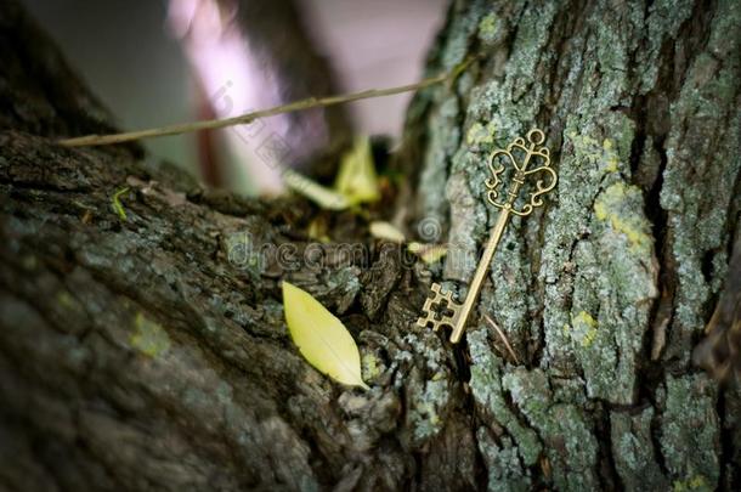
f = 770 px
Whats the length of the yellow leaf near (321, 337)
Measure in inches. Digits only. -> 1.7
the key bow broader than 1.8 inches -> No
How long is the twig near (253, 116) in actual size, in inches? Digits only. -> 5.7
I need the width of the twig near (253, 116). Measure in inches. Digits only. -> 0.1
I need the width of the yellow leaf near (321, 337). Measure in inches. Digits only. -> 0.6
Say the depth of the yellow leaf near (321, 337). Measure in inches. Digits only. -> 9.5
